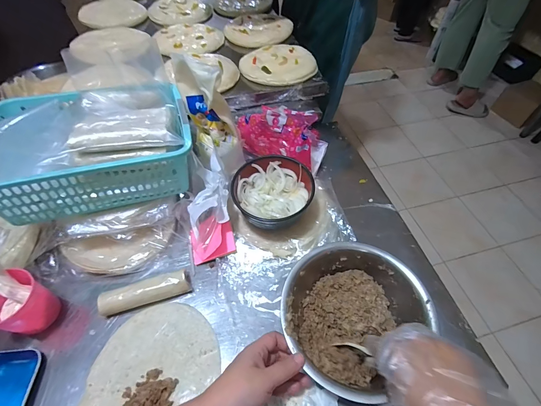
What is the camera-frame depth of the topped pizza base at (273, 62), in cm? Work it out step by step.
Edges: (238, 65), (317, 66)
Real span across the view ≈ 20.3 cm
Apparent span = √((317 − 238)² + (66 − 65)²) = 79 px
Focal length ≈ 280 px
Distance = focal length × real span ÷ apparent span = 280 × 20.3 ÷ 79 = 71.9 cm
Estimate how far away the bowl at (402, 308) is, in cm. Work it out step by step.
Edges: (317, 247), (436, 329)
Real span across the view ≈ 20.3 cm
Apparent span = √((436 − 317)² + (329 − 247)²) = 145 px
Distance = focal length × real span ÷ apparent span = 280 × 20.3 ÷ 145 = 39.2 cm
